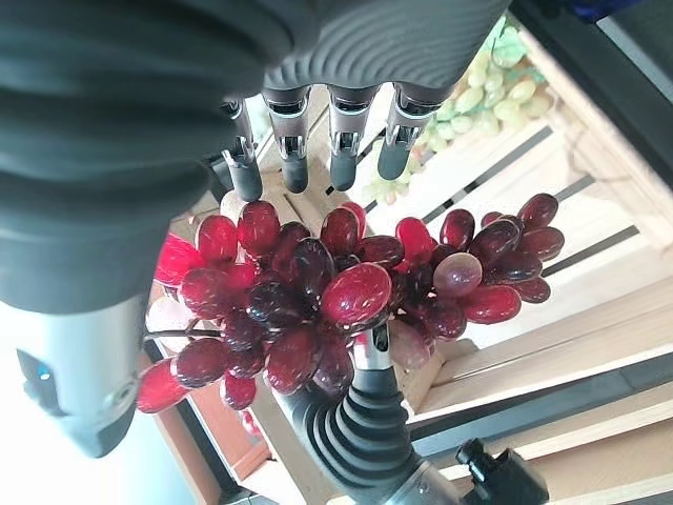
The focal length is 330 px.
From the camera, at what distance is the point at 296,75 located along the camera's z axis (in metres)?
0.079

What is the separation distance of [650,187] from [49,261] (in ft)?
1.230

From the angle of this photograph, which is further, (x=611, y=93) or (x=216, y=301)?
(x=611, y=93)

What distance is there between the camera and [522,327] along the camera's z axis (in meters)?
0.471

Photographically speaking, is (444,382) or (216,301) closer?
(216,301)

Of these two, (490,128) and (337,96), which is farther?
(490,128)

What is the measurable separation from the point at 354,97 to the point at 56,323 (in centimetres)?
11.1

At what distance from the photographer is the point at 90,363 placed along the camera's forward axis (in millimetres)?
60

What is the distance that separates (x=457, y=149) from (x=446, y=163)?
0.022 metres

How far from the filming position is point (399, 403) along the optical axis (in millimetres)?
175

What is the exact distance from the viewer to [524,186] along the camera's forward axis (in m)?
0.427

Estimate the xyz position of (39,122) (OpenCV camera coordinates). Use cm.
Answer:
(-3.3, -1.8, 3.9)

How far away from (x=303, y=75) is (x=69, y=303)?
0.067 meters

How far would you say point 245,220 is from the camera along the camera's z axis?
0.507ft

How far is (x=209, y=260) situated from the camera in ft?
0.500

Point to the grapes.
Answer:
[347,296]

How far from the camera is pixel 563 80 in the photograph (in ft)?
0.912

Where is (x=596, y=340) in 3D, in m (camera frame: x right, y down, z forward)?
(0.282, 0.069, 0.345)
